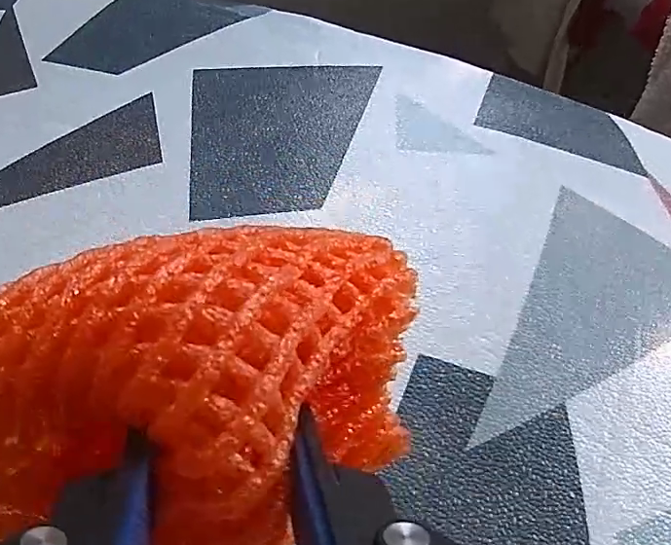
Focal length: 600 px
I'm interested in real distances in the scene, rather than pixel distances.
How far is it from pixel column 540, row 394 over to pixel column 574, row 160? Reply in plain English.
Straight-line distance, pixel column 540, row 394 to pixel column 574, row 160: 15.4 cm.
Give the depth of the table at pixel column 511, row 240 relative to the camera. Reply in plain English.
The table at pixel column 511, row 240 lies at roughly 26.4 cm from the camera.
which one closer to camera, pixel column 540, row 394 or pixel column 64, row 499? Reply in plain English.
In the depth comparison of pixel column 540, row 394 and pixel column 64, row 499, the closer one is pixel column 64, row 499.
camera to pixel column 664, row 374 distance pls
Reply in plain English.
The estimated depth of pixel column 664, row 374 from the camera is 22.5 cm.
